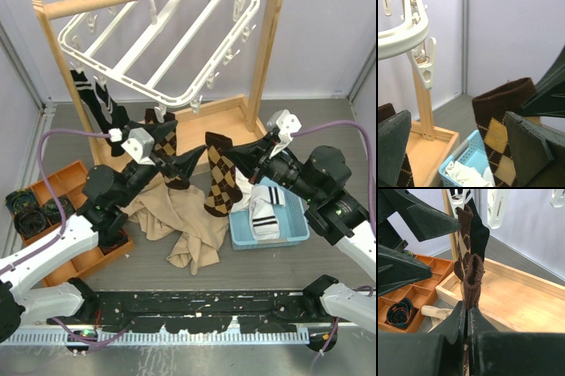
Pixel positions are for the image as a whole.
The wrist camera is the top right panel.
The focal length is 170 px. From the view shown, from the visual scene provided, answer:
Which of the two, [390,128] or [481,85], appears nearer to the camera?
[390,128]

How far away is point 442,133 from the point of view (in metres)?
0.617

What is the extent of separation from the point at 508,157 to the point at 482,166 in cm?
37.7

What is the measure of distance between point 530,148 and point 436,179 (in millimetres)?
446

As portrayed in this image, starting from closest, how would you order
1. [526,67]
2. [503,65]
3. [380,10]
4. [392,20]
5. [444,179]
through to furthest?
[444,179] → [380,10] → [392,20] → [526,67] → [503,65]

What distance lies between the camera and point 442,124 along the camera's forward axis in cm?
72.7

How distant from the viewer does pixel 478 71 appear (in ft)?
2.980

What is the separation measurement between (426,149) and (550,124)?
0.531 metres

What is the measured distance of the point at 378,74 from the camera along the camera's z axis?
57.5 centimetres

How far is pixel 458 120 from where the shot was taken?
76.2cm

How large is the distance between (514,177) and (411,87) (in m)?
0.595

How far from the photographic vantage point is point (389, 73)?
0.605 metres

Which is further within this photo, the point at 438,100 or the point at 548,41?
the point at 438,100

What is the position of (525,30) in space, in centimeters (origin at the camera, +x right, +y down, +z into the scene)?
(21.6, -25.5, 69.7)

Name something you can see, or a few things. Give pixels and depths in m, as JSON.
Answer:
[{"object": "free clip", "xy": [426, 64], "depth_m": 0.166}]

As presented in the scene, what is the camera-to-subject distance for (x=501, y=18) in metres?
0.738

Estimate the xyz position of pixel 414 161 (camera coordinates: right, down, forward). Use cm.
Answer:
(-18.9, 22.5, 54.3)

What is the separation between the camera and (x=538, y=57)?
701mm
